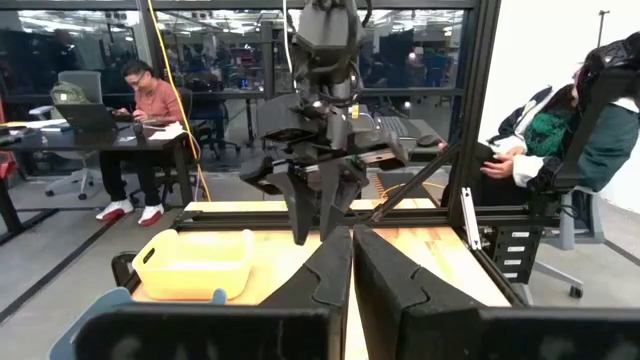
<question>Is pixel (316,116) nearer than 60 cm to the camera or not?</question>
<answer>Yes.</answer>
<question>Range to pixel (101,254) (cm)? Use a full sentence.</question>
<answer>From the lens, pixel (101,254) is about 216.6 cm away.</answer>
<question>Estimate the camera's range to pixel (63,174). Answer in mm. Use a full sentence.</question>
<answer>Pixel (63,174) lies at roughly 3384 mm from the camera.</answer>
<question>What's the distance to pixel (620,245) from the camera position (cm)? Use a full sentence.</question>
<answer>The distance between the lens and pixel (620,245) is 222.1 cm.</answer>
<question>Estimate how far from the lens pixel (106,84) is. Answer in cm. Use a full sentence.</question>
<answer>From where the picture was taken, pixel (106,84) is about 320.9 cm away.</answer>
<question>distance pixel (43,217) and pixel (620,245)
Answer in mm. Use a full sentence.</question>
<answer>The vector from pixel (43,217) to pixel (620,245) has a length of 4397 mm.</answer>
